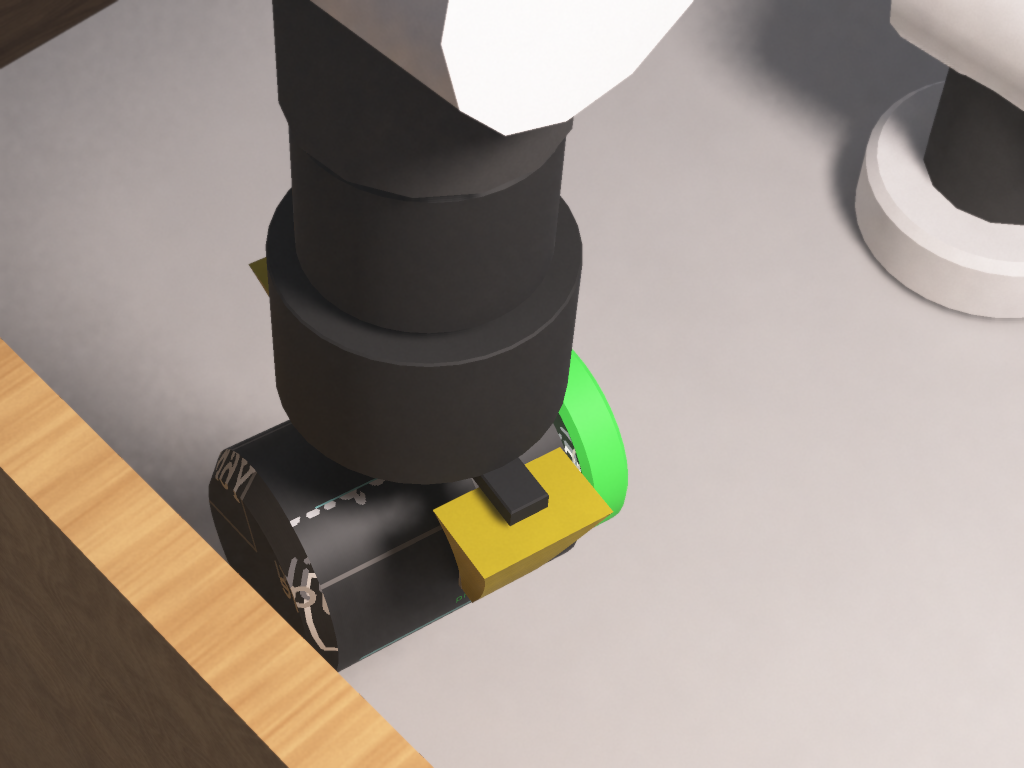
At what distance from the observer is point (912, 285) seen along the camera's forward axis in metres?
0.741

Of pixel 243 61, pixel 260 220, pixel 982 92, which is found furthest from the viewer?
pixel 243 61

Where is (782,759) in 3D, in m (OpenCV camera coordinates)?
(0.095, 0.131, 0.623)

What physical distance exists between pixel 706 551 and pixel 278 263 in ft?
0.964

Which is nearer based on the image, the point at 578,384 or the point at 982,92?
the point at 578,384

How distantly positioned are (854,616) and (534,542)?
251 millimetres

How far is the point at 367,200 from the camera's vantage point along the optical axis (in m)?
0.380

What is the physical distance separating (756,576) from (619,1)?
365 millimetres

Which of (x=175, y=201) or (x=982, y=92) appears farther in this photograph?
(x=175, y=201)

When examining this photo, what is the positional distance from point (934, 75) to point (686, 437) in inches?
9.41

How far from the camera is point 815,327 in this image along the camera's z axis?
28.96 inches

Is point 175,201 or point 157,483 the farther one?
point 175,201

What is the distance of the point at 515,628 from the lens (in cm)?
65.2

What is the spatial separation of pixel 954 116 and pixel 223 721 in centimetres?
44.7

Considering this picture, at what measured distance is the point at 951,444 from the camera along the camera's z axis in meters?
0.702

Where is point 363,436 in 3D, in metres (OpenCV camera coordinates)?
(-0.036, 0.013, 0.432)

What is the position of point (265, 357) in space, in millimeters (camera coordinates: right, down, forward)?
(-100, -11, 723)

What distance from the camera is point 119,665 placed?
16.29 inches

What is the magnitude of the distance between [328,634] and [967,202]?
0.371 metres

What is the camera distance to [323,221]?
0.395 meters

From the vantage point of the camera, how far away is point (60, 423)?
38.8 cm

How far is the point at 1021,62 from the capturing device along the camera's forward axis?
64.3 centimetres

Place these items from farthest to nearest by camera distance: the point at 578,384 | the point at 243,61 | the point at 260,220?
the point at 243,61 → the point at 260,220 → the point at 578,384
